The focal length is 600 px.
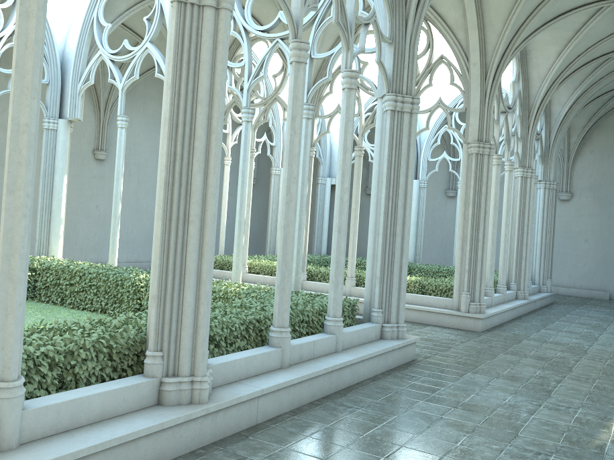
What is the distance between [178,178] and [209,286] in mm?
983

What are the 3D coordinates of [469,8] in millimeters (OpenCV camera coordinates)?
(3375, -4612, 12394)

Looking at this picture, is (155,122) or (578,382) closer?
(578,382)

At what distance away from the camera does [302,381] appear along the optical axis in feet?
21.4

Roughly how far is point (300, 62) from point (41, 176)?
8985mm

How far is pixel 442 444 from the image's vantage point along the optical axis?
5.66 m

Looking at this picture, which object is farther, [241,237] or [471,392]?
[241,237]

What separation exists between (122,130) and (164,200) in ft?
26.6

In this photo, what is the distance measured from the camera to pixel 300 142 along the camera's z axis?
22.2ft

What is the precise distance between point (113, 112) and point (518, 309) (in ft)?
46.4

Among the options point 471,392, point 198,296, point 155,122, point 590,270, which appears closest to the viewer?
point 198,296

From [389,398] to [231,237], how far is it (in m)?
19.6

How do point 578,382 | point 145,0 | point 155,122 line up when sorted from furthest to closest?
point 155,122, point 145,0, point 578,382

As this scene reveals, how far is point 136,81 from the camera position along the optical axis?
20.1 meters

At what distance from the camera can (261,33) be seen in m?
10.6

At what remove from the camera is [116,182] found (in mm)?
12483

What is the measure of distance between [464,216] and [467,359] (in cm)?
432

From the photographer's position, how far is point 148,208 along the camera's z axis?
21811 millimetres

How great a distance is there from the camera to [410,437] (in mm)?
5779

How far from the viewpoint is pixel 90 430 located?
4350 millimetres

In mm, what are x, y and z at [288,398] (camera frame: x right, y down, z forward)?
(-199, 1778, 6294)

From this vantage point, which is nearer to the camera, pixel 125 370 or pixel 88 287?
pixel 125 370

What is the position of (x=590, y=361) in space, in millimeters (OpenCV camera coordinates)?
(4855, 2249, 10356)
